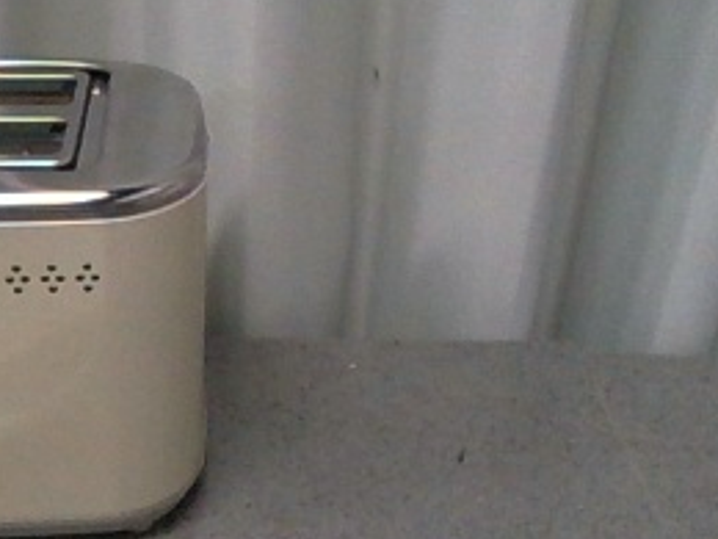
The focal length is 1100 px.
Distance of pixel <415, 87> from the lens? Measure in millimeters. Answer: The camera is 639 mm from pixel <415, 87>.
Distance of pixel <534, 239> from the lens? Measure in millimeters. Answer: The camera is 652 mm from pixel <534, 239>.
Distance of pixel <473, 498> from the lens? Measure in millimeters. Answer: The camera is 546 mm from pixel <473, 498>.
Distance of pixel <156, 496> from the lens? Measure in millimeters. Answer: The camera is 482 mm from pixel <156, 496>.
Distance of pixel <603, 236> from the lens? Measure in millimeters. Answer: The camera is 692 mm from pixel <603, 236>.
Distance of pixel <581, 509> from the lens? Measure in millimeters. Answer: The camera is 549 mm from pixel <581, 509>.
